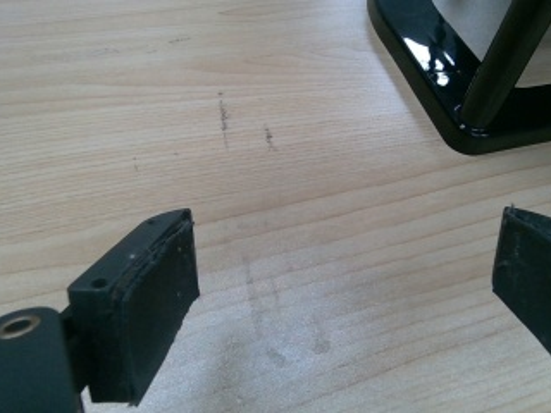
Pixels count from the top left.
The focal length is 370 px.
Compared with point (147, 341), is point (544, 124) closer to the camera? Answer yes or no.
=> No
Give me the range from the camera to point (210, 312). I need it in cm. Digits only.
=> 13.6
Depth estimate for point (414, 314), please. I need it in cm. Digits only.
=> 13.3
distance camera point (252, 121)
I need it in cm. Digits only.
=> 19.0
